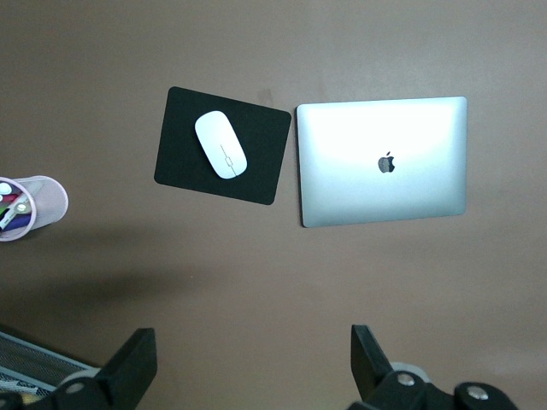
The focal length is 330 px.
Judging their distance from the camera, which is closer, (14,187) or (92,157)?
(14,187)

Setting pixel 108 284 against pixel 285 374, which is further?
pixel 285 374

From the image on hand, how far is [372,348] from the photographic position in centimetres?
12.5

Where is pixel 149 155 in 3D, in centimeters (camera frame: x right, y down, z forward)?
(-21.1, -9.0, 55.2)

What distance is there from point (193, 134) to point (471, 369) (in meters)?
0.70

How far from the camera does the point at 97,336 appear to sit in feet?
1.94

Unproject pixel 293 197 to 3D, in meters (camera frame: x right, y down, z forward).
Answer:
(0.030, -0.019, 0.582)

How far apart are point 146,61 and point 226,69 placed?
129 millimetres

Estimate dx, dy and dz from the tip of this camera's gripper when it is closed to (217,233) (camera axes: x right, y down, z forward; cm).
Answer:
(-9.2, -1.9, 41.7)

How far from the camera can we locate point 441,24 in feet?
1.83

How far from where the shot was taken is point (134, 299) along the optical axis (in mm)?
587

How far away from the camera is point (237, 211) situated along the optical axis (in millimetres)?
578

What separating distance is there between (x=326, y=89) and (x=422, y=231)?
0.31m

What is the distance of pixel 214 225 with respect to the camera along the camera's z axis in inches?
22.77

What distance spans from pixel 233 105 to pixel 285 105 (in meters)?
0.09

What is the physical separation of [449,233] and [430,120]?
0.21 metres

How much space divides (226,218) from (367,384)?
1.558ft

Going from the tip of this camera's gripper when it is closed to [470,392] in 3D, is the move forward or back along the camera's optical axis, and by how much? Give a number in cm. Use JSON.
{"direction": "back", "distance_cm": 6.9}

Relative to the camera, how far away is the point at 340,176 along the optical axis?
1.884 ft

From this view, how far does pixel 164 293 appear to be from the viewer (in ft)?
1.93

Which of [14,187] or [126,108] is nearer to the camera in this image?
[14,187]

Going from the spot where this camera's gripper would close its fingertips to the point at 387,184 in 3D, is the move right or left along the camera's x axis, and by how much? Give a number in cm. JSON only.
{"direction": "right", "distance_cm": 20.7}

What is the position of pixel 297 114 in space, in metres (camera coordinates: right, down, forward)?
(0.035, -0.159, 0.556)

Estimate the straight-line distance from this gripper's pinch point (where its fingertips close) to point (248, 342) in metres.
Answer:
0.49

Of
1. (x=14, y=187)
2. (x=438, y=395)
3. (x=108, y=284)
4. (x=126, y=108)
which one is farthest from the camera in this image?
(x=108, y=284)

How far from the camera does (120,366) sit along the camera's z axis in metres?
0.12

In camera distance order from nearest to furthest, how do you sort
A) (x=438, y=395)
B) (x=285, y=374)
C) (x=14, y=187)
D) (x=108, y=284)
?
(x=438, y=395) → (x=14, y=187) → (x=108, y=284) → (x=285, y=374)
